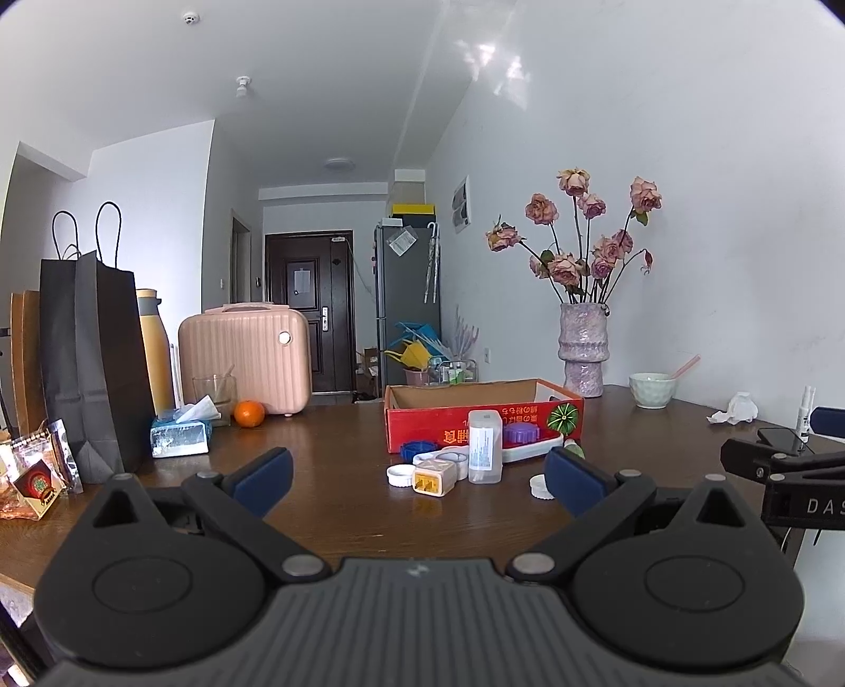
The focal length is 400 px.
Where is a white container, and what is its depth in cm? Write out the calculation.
Position in the image: (485, 447)
Opposite edges: (468, 447), (501, 447)
Size in pixels = 501 − 468 = 33 px
Physical size ≈ 4.1 cm
Depth = focal length × physical size / size in pixels = 400 × 4.1 / 33 = 49.7 cm
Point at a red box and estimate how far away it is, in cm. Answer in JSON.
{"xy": [431, 426], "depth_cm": 58.7}
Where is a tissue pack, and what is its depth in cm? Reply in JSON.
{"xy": [179, 435], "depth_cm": 54.1}
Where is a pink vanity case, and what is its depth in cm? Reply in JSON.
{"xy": [245, 360], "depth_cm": 78.6}
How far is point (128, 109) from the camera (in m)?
1.932
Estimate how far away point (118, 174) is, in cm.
236.7
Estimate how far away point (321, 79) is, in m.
2.199
